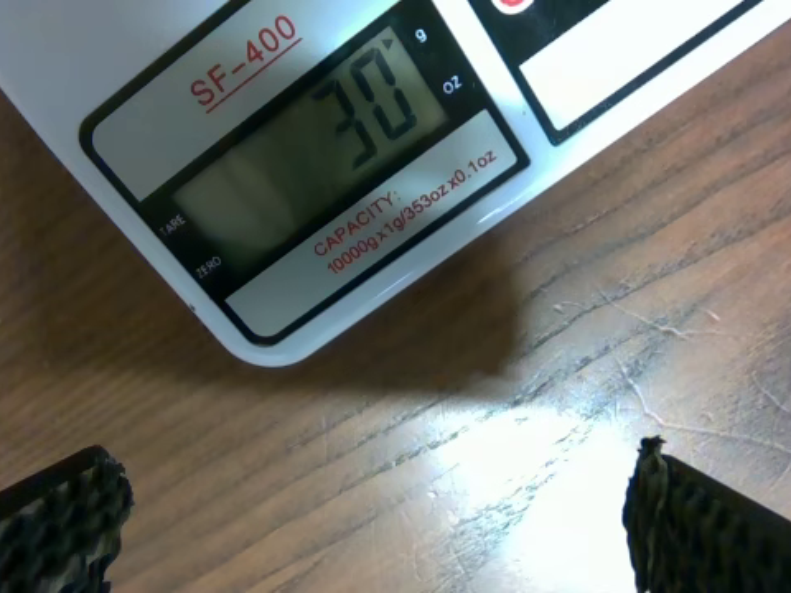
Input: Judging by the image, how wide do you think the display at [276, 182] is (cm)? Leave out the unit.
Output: 2
